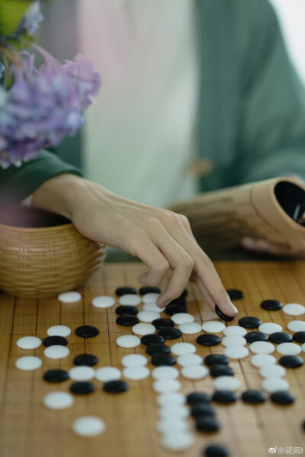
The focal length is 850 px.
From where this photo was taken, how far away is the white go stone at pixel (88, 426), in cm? 55.7 cm
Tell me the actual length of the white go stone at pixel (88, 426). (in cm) 2.2 cm
